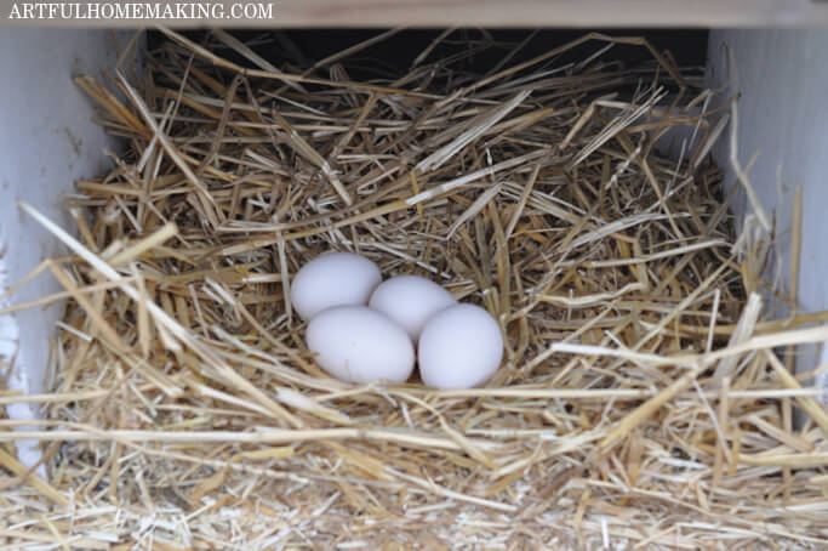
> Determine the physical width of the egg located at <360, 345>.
Just about 3.8 cm.
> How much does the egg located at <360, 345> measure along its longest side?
It's 5.6 cm long.
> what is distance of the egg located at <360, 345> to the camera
The egg located at <360, 345> sits about 61.4 cm away.
